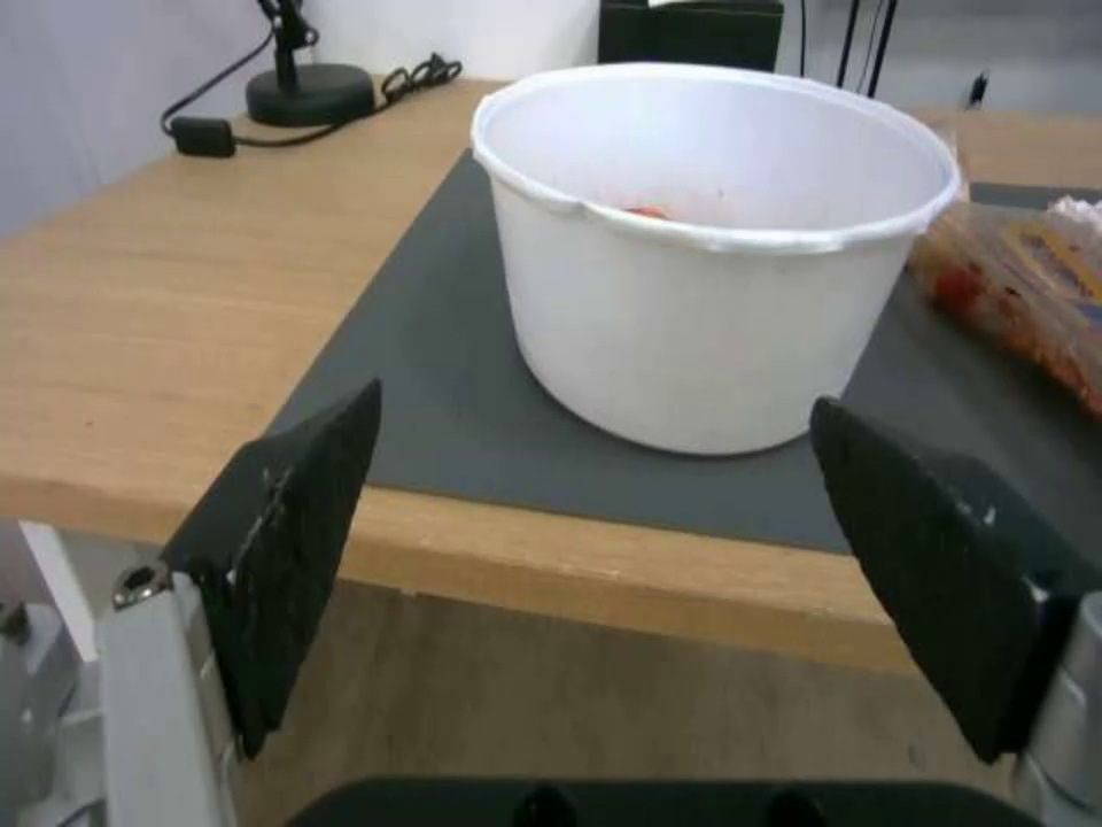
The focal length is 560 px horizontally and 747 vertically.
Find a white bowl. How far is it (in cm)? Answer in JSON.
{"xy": [712, 246], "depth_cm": 19.1}
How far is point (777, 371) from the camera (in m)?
0.230
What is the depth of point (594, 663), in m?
1.074
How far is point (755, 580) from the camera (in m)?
0.217
